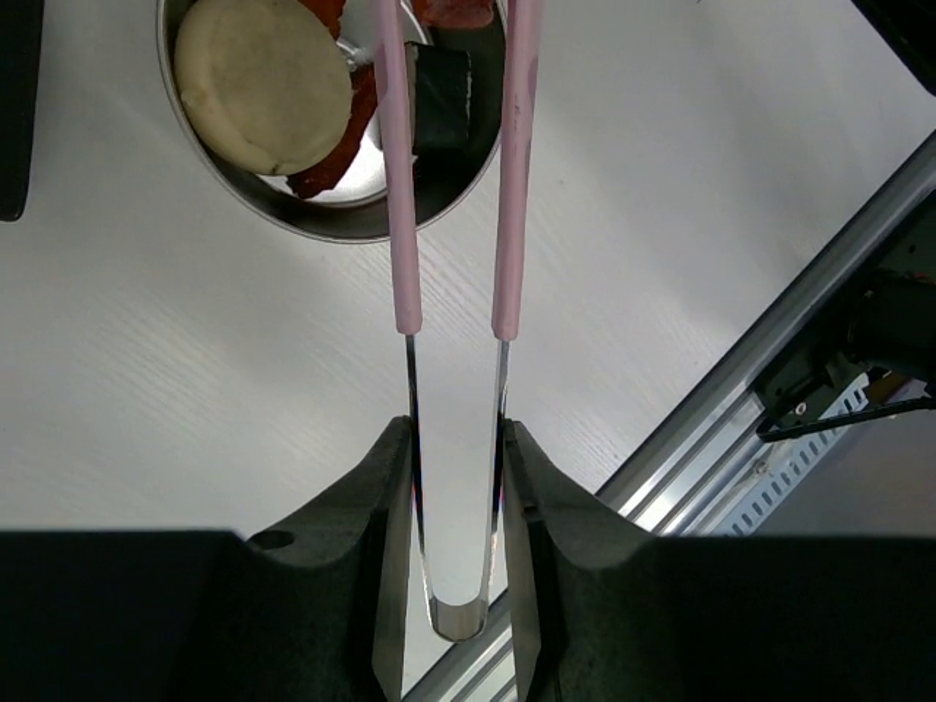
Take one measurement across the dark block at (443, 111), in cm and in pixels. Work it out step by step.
True span ≈ 3.7 cm
Edge pixels: (438, 47), (446, 150)
Span in the image = √((446 - 438)² + (150 - 47)²) = 103 px
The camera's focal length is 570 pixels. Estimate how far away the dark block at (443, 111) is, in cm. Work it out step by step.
Distance = focal length × true span / span in the image = 570 × 3.7 / 103 = 20.5 cm
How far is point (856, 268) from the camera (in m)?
0.392
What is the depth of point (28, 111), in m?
0.187
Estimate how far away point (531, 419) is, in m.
0.337
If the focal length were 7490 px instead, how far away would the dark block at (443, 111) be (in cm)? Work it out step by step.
Distance = focal length × true span / span in the image = 7490 × 3.7 / 103 = 269.1 cm
